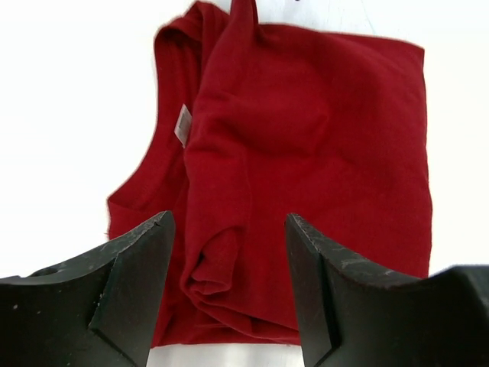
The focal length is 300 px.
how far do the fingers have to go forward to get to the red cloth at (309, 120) 10.5 centimeters
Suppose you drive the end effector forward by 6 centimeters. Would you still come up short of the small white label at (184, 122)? Yep
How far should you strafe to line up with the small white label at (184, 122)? Left by 3.8 centimeters
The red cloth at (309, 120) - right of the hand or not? Yep
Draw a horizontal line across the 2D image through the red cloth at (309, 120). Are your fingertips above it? Nope
